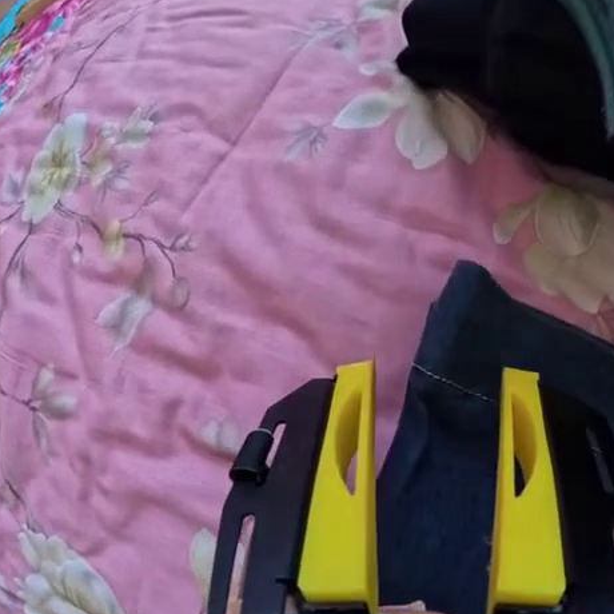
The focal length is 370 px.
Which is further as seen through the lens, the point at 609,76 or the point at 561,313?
the point at 561,313

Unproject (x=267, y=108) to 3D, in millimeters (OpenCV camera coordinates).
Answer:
(-38, -147, 273)

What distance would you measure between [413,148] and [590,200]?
0.400 ft

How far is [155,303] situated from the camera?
252mm

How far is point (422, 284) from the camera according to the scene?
206mm

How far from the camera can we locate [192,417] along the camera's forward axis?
0.225 metres

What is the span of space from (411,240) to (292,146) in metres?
0.110

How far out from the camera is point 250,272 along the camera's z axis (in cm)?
23.6

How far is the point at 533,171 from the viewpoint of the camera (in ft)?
0.678

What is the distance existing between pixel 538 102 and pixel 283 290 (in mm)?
175

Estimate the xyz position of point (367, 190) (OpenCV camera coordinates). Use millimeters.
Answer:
(34, -72, 229)

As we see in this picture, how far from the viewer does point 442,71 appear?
0.220 meters

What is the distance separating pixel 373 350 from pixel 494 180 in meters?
0.132

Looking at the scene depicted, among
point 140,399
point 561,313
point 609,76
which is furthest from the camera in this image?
point 140,399

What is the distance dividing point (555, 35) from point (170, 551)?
0.355m

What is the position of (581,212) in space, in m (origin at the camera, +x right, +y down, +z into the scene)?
(0.166, -0.067, 0.192)

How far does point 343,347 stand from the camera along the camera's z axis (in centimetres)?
20.9

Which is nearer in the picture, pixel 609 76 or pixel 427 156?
pixel 609 76

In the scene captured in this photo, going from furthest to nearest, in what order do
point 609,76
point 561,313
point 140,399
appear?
1. point 140,399
2. point 561,313
3. point 609,76

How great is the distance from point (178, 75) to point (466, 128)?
25.2cm

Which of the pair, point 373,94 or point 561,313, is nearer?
point 561,313

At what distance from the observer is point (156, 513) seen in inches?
8.66

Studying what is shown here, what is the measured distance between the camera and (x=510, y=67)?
153mm
